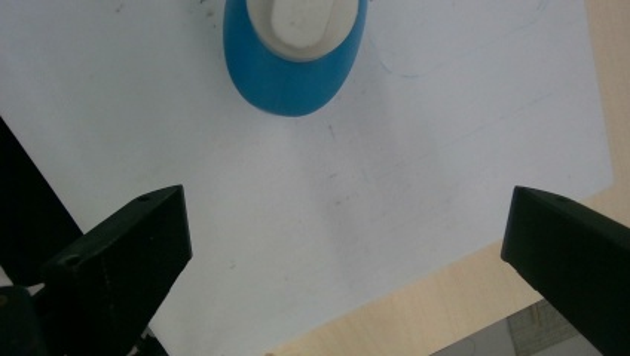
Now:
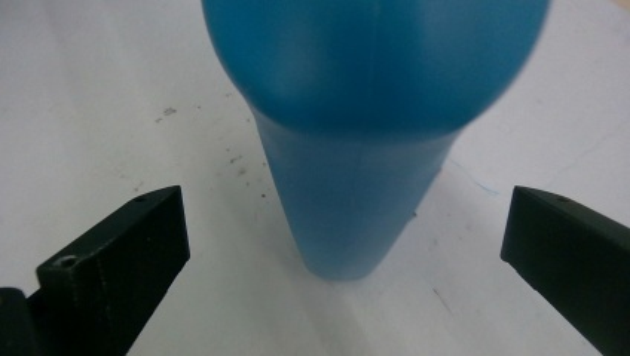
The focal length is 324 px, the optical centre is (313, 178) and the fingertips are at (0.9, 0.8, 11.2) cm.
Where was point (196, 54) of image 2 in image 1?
out of view
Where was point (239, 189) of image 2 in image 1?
[207, 29]
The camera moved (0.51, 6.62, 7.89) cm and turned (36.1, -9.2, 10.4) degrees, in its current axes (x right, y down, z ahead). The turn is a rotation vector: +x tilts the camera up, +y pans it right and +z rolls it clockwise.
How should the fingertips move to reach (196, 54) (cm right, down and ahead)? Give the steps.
Same point in image 1: out of view, so can't triangulate
Depth by eye ≈ 24.9 cm
Right of the camera ≈ -9.1 cm
Down from the camera ≈ -9.7 cm
From the fingertips = (right, down, depth) - fingertips = (-9.1, -9.7, 24.9) - (0.9, 0.8, 11.2) = (-10.0, -10.5, 13.7) cm
Between the fingers? no
